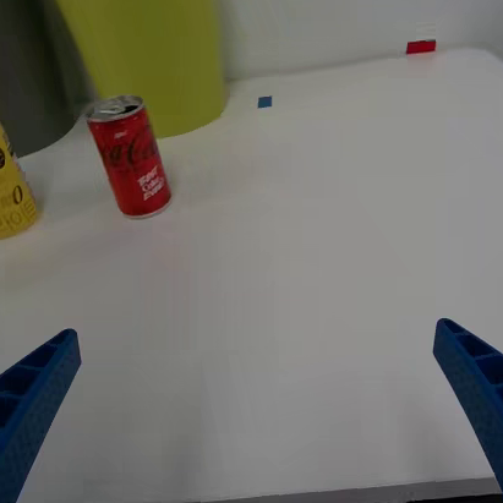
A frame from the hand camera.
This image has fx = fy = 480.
What gripper opening do I need for the red can?
50 mm

What depth would a depth sensor at the camera report for the light green bin?
514 mm

How far from the camera would you say the red can is?
417 mm

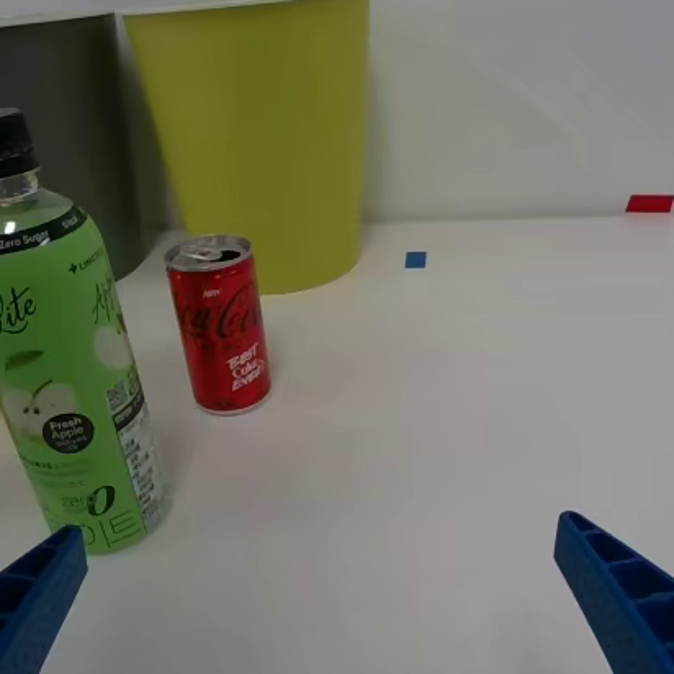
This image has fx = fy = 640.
What depth would a depth sensor at the camera report for the green bottle?
264 mm

How far from the camera would you say the red can is?
378 mm

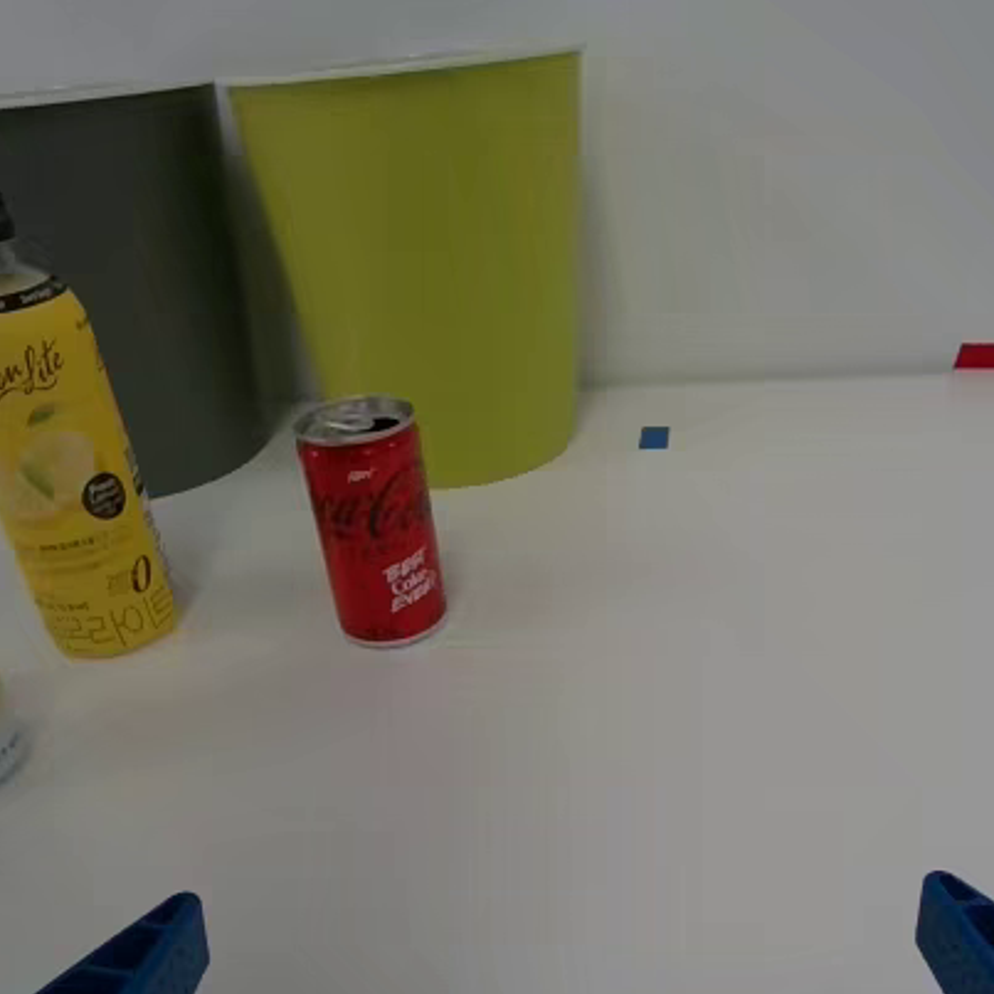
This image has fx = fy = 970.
What depth would a depth sensor at the camera report for the red can?
414 mm

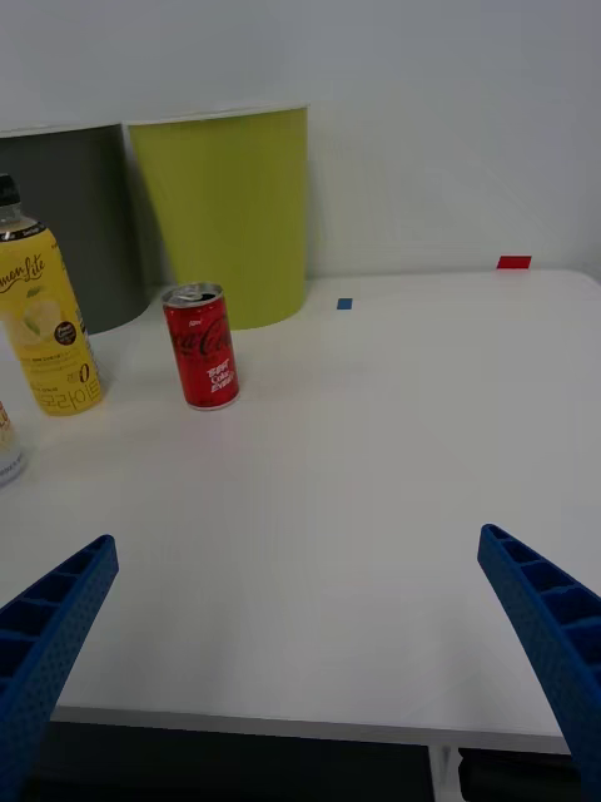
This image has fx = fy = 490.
What depth would a depth sensor at the camera report for the white table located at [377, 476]?
360 mm

